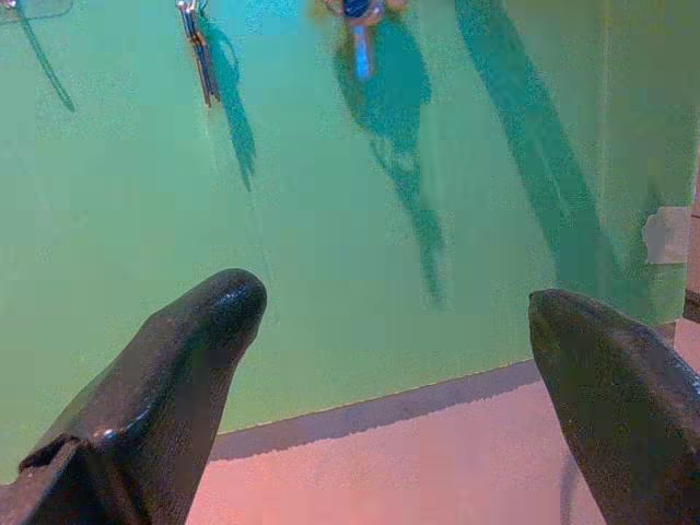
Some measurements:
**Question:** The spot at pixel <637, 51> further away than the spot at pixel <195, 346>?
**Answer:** yes

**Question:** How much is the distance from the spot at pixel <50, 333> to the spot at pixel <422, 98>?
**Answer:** about 27.3 cm

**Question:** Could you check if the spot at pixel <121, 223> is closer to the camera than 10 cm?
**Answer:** no

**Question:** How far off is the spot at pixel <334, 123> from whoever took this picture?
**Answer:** about 26.9 cm

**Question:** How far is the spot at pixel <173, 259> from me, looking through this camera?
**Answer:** about 27.6 cm

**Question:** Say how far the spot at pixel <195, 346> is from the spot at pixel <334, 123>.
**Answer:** about 22.0 cm

